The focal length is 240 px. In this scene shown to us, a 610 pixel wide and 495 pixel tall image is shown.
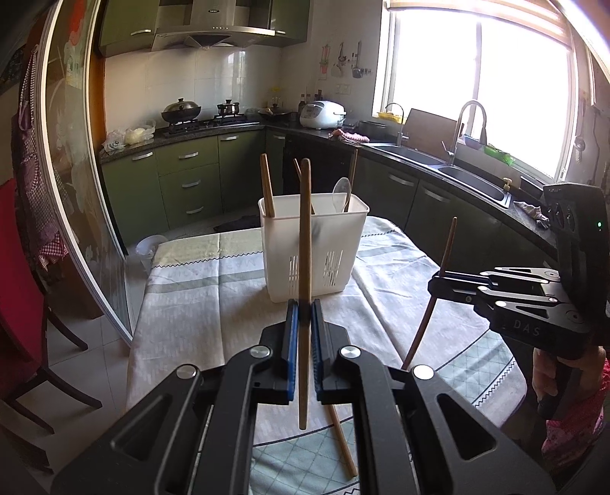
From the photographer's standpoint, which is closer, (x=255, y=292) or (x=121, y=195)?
(x=255, y=292)

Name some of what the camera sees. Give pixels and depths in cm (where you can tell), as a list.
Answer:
- white slotted plastic utensil caddy [317,236]
- cloth-covered table [191,301]: 35.2 cm

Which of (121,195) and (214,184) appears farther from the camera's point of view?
(214,184)

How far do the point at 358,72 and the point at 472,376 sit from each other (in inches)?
76.46

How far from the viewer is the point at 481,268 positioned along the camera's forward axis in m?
0.76

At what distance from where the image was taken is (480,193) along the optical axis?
0.72 meters

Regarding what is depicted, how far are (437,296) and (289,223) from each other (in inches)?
7.18

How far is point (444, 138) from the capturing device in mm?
1080

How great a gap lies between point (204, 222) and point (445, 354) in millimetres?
1851

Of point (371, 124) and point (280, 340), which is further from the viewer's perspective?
point (371, 124)

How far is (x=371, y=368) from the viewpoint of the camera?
7.0cm

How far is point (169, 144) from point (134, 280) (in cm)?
93.4

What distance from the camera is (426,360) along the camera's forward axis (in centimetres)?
28.5

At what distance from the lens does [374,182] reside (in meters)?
1.07

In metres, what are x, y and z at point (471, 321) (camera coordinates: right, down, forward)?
(0.316, 0.135, 0.342)

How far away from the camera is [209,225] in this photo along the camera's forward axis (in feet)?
5.95

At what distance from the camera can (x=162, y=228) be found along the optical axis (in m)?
1.56

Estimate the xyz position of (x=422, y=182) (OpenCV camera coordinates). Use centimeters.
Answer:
(50.2, -28.2, 87.1)
